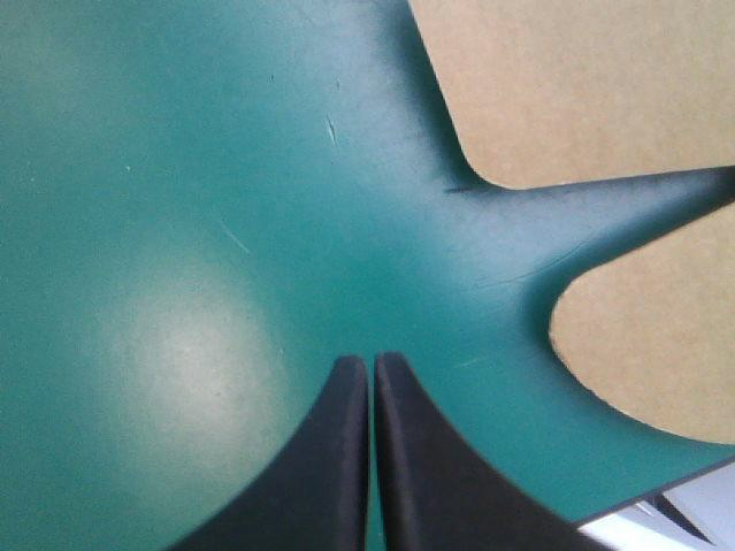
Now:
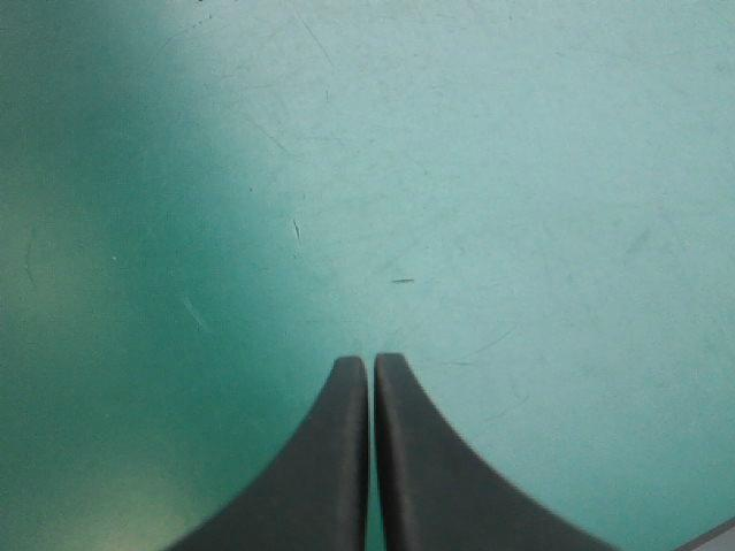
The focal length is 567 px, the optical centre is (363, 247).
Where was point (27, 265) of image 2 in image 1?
[31, 177]
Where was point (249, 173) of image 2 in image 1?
[268, 53]
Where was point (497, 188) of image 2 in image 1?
[578, 66]
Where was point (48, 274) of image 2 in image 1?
[57, 187]
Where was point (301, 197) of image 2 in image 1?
[335, 85]
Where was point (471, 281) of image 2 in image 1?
[537, 189]
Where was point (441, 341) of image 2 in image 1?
[499, 258]
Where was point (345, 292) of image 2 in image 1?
[391, 205]
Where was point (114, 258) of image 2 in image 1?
[126, 167]
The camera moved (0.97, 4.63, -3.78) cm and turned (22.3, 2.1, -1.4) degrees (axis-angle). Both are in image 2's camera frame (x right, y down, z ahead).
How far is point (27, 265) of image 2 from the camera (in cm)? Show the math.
Same point in image 1: (31, 177)
Lens distortion: small
Corrected for the turn = (31, 177) rotated by (-22.3, -2.1, 1.4) degrees = (-8, 394)
Shift in y = 394 − 265 = 129 px
Pixels from centre = 394 − 247 = 147 px
Depth = (focal length × move down − pixels from centre × move ahead) / shift = (567 × 4.63 − 147 × (-3.78)) / 129 = (2625.21 − (-555.66)) / 129 = 3180.87 / 129 = 24.7 cm
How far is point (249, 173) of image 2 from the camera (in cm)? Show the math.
Same point in image 1: (268, 53)
Lens distortion: small
Corrected for the turn = (268, 53) rotated by (-22.3, -2.1, 1.4) degrees = (254, 278)
Shift in y = 278 − 173 = 105 px
Pixels from centre = 278 − 247 = 31 px
Depth = (focal length × move down − pixels from centre × move ahead) / shift = (567 × 4.63 − 31 × (-3.78)) / 105 = (2625.21 − (-117.18)) / 105 = 2742.39 / 105 = 26.1 cm
